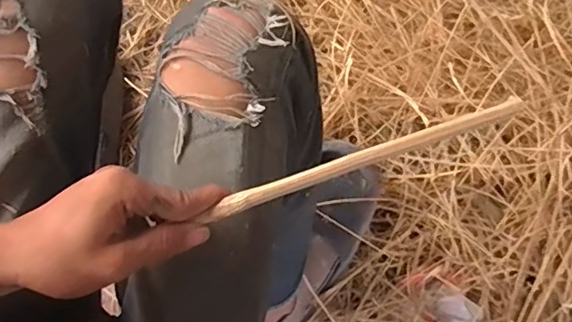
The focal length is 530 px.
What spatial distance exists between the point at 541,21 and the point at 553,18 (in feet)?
0.075

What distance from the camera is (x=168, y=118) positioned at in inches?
15.51

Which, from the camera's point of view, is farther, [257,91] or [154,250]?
[257,91]

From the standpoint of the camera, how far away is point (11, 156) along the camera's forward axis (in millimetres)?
384

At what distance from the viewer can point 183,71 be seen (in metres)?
0.397

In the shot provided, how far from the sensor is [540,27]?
3.010ft

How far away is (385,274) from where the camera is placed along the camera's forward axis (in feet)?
2.715

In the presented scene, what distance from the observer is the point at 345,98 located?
868mm

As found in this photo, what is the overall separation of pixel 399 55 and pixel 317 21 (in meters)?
0.145

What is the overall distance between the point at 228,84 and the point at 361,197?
43.4cm

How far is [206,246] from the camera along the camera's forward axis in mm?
411

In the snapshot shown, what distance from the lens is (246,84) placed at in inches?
15.35

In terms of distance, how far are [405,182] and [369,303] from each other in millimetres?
193

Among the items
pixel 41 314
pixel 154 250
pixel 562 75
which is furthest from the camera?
pixel 562 75

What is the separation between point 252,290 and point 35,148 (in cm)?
20.3

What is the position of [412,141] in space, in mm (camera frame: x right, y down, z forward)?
(81, -13, 359)

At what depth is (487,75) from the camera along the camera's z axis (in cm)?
87.9

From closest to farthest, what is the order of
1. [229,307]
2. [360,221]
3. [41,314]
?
1. [229,307]
2. [41,314]
3. [360,221]

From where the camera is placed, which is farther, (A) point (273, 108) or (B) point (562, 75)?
(B) point (562, 75)

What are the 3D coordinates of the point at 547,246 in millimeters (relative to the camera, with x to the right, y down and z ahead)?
(376, 122, 825)

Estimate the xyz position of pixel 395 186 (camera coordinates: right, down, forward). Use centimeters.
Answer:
(16.7, 3.9, 86.0)

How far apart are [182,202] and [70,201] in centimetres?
7.0

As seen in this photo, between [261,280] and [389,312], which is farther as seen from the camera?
[389,312]
